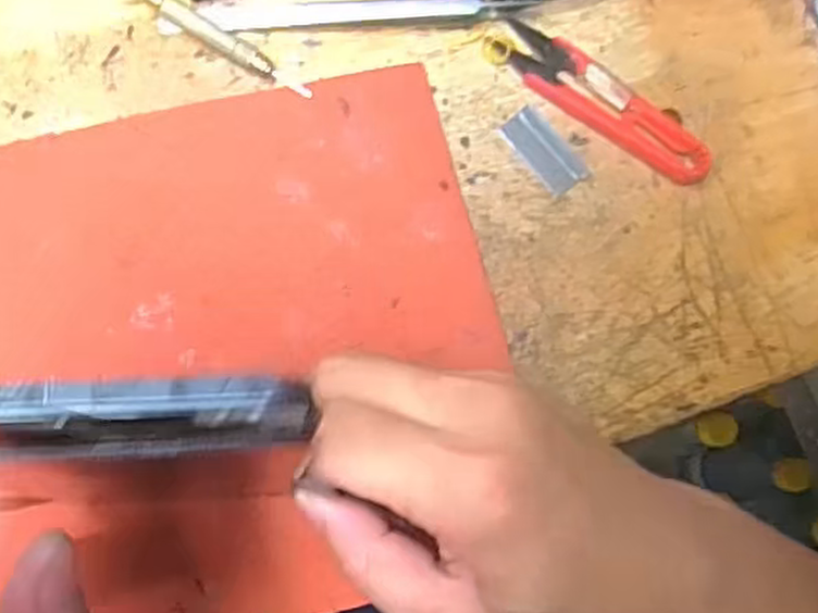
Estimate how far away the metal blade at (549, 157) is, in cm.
33.3
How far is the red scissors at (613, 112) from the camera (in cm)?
33.1
